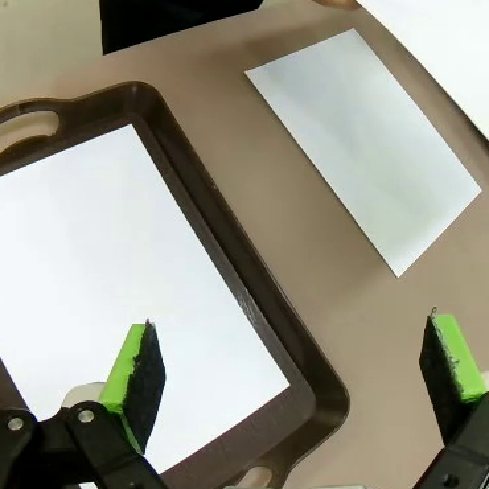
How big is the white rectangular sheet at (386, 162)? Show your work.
Actual size ≈ 29.1 cm
Endpoints: (302, 50), (439, 233)
Size in pixels = √((439 - 302)² + (233 - 50)²) = 229 px
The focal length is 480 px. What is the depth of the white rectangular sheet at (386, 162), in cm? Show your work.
Depth = focal length · actual size / size in pixels = 480 · 29.1 / 229 = 61.0 cm
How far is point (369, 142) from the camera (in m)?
0.581
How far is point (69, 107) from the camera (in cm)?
42.5
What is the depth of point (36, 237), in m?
0.380
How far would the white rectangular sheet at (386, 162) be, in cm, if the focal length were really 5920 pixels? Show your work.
Depth = focal length · actual size / size in pixels = 5920 · 29.1 / 229 = 752.3 cm
